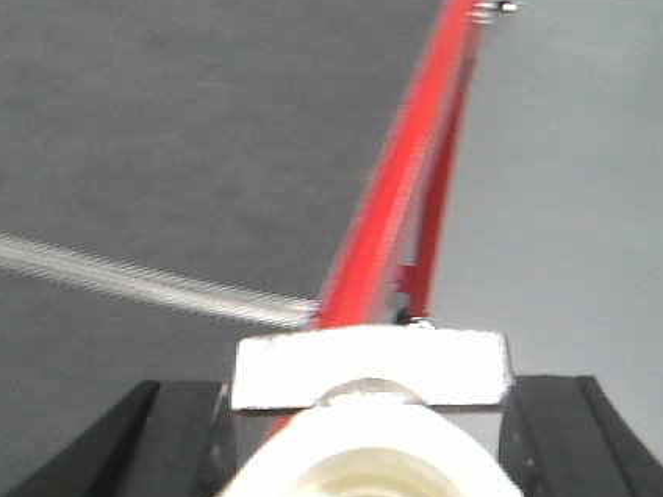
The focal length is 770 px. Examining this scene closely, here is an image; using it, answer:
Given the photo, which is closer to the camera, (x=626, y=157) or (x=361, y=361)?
(x=361, y=361)

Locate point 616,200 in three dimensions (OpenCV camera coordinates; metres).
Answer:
(0.751, -0.126, 2.017)

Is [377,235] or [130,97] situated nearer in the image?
[377,235]

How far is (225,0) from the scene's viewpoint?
837 millimetres

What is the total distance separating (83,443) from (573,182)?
2.08 meters

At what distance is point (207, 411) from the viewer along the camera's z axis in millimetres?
110

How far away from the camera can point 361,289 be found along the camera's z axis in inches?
20.53

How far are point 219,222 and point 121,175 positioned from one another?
0.295 ft

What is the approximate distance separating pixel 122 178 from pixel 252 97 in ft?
0.51

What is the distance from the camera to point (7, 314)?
21.09 inches

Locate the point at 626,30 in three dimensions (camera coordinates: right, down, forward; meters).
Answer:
(0.999, -0.740, 2.572)

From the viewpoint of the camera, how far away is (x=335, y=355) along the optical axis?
6.73 inches

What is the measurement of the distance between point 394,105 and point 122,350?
0.32 meters

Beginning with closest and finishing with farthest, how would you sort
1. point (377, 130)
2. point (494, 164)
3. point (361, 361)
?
1. point (361, 361)
2. point (377, 130)
3. point (494, 164)

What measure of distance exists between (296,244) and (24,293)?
19.4 cm

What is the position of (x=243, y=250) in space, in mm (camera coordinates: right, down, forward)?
(-70, 2, 612)

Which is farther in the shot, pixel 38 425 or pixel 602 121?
pixel 602 121

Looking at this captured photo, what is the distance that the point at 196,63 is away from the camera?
2.533ft

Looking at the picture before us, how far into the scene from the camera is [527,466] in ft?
0.33

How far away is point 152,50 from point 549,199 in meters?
1.44

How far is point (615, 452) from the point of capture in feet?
0.33

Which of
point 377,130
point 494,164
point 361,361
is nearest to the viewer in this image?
point 361,361

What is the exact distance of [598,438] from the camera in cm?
10.1
